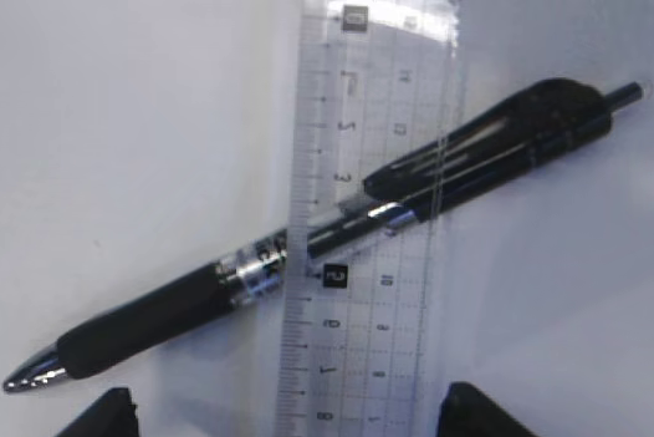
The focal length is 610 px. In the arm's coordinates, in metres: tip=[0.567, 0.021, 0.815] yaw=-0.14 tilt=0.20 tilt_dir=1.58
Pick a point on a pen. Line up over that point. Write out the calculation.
Pen: pixel (553, 117)
Going straight down, the gripper lands at: (283, 385)
Error right in the image ≈ 0.054 m
Error up in the image ≈ 0.055 m
Image right, in the arm's axes = (cos(yaw), sin(yaw)) = (cos(-0.14), sin(-0.14)) = (0.990, -0.140)
Image up, in the arm's axes = (-sin(yaw), cos(yaw)) = (0.140, 0.990)
Move = error right × image right + error up × image up = 0.054 × (0.990, -0.140) + 0.055 × (0.140, 0.990) = (0.061, 0.047) m
Target = tip + move = (0.567, 0.021) + (0.061, 0.047) = (0.628, 0.068) m
Distance to move = √(0.061² + 0.047²) = 0.077 m
Lined up before the move (within 0.02 m)? 0.077 ≥ 0.02, so no
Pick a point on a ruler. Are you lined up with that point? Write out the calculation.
Ruler: pixel (379, 87)
Going straight down, the gripper lands at: (283, 385)
Error right in the image ≈ 0.019 m
Error up in the image ≈ 0.062 m
Image right, in the arm's axes = (cos(yaw), sin(yaw)) = (cos(-0.14), sin(-0.14)) = (0.990, -0.140)
Image up, in the arm's axes = (-sin(yaw), cos(yaw)) = (0.140, 0.990)
Move = error right × image right + error up × image up = 0.019 × (0.990, -0.140) + 0.062 × (0.140, 0.990) = (0.027, 0.059) m
Target = tip + move = (0.567, 0.021) + (0.027, 0.059) = (0.594, 0.080) m
Distance to move = √(0.027² + 0.059²) = 0.065 m
Lined up (within 0.02 m)? 0.065 ≥ 0.02, so no
